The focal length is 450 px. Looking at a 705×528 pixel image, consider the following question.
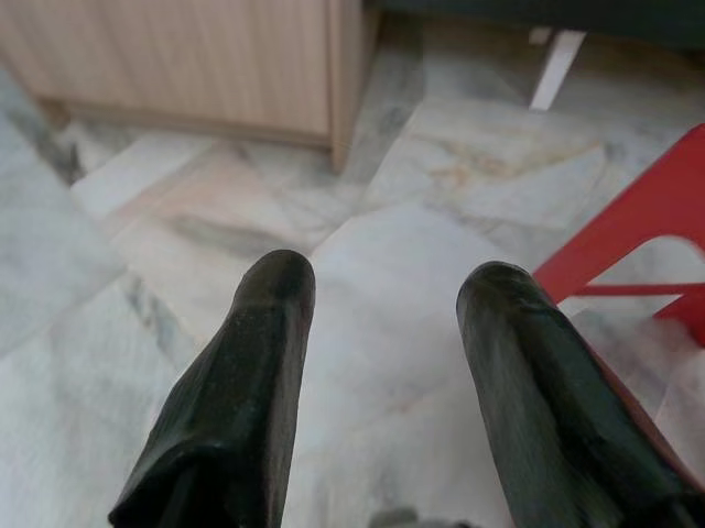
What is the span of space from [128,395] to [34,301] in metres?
0.237

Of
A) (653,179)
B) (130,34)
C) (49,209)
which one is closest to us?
(653,179)

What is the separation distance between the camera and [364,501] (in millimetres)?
565

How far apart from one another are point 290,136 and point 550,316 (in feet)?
2.559

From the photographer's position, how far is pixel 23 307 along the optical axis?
694 millimetres

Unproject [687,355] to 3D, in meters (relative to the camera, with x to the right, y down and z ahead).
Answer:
(0.500, 0.134, 0.678)

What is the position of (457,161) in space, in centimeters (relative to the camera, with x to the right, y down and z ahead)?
(19.2, -20.5, 86.4)

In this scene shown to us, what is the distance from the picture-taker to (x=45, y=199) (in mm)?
805

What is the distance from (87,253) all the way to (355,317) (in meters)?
0.465

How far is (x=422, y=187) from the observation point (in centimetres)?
83.0

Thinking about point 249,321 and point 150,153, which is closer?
point 249,321

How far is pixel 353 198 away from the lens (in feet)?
2.664

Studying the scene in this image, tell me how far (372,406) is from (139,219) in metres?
0.516

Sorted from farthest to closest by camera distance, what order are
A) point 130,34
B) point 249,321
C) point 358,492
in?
point 130,34 → point 358,492 → point 249,321

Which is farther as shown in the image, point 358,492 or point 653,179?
point 358,492

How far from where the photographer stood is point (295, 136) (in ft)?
2.613

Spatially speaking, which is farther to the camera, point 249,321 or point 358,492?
point 358,492

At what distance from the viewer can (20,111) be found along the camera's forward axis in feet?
2.984

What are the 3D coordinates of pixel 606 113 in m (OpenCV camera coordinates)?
(0.524, -0.326, 0.942)

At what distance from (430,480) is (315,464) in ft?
0.490

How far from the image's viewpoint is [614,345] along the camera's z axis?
0.687m

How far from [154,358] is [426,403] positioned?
1.308 ft

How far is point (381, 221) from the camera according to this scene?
78.9 centimetres
